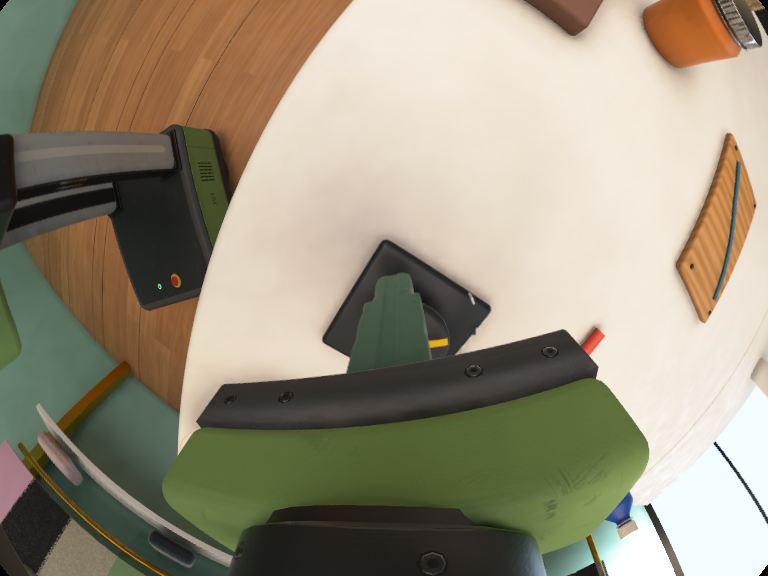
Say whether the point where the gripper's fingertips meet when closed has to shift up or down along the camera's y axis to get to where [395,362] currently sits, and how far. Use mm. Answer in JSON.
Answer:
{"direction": "down", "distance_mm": 23}

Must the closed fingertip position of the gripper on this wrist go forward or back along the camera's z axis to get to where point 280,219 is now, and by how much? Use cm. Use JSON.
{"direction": "forward", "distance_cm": 2.1}

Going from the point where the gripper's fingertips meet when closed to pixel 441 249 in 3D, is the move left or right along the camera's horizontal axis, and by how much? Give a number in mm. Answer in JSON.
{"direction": "right", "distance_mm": 35}

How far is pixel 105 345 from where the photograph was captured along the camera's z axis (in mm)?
1301

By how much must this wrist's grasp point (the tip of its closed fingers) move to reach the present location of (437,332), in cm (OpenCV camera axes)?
(2.9, 2.8, 0.8)

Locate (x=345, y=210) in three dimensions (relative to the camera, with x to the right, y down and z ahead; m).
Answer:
(-0.028, -0.057, 0.202)

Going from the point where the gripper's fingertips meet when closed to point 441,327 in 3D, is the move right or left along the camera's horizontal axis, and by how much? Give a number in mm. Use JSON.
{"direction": "right", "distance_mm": 31}

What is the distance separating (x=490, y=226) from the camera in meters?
0.200

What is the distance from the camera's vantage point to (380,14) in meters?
0.144

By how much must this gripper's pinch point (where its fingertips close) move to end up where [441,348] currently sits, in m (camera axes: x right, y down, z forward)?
(0.033, 0.041, 0.012)

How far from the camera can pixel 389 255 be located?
20.2 centimetres

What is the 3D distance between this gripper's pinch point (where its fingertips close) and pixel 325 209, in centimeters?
8.1

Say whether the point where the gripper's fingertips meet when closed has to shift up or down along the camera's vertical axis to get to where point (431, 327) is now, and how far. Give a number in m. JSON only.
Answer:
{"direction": "down", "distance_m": 0.025}

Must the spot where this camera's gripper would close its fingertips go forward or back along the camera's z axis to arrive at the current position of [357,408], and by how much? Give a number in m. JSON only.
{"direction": "back", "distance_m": 0.123}

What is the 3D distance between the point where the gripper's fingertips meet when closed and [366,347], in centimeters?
8.2

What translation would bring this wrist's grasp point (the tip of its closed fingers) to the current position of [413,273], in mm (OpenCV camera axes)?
(13, -13, 21)

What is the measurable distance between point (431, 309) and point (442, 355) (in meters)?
0.037

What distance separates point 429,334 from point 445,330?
12 millimetres

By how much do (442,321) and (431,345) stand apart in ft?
0.061

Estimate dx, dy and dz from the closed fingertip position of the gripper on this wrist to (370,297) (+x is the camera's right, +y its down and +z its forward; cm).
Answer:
(-1.8, 0.5, 2.9)
